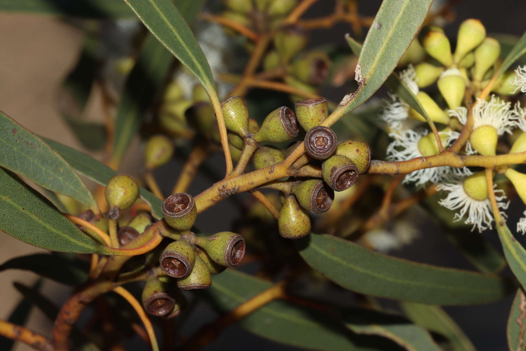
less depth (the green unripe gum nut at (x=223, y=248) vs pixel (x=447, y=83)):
green unripe gum nut at (x=223, y=248)
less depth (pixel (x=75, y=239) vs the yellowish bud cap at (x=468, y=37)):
pixel (x=75, y=239)
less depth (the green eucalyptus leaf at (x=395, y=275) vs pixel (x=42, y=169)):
pixel (x=42, y=169)
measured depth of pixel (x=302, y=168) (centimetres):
12.4
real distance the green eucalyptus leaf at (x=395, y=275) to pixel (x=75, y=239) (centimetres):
7.3
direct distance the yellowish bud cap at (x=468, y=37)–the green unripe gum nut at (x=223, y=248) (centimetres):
7.0
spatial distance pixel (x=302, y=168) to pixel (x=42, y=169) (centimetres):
4.9
